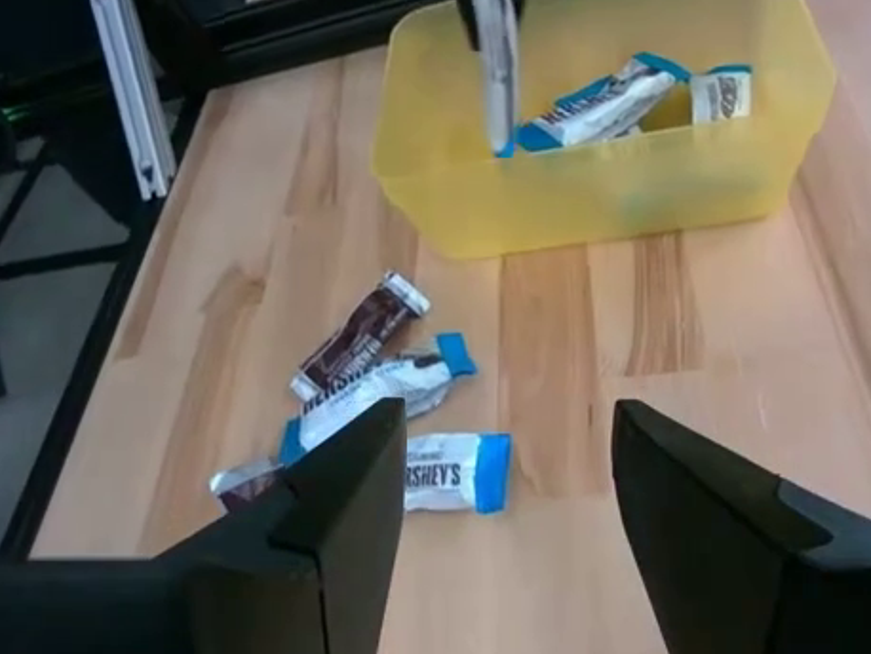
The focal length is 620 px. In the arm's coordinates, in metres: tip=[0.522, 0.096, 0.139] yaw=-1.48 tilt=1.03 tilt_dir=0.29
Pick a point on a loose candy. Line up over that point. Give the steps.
Loose candy: at (369, 379)
Spot straight below the gripper: (615, 607)
Error right in the picture: about -0.089 m
Error up in the picture: about 0.092 m
Picture right, in the arm's axes = (cos(yaw), sin(yaw)) = (cos(-1.48), sin(-1.48)) = (0.091, -0.996)
Picture up, in the arm's axes = (-sin(yaw), cos(yaw)) = (0.996, 0.091)
Move = error right * picture right + error up * picture up = -0.089 * (0.091, -0.996) + 0.092 * (0.996, 0.091) = (0.084, 0.097) m
New position = tip + move = (0.522, 0.096) + (0.084, 0.097) = (0.606, 0.193) m
Length of the move = sqrt(0.084^2 + 0.097^2) = 0.128 m
Lined up already (within 0.02 m)? 0.128 >= 0.02, so no
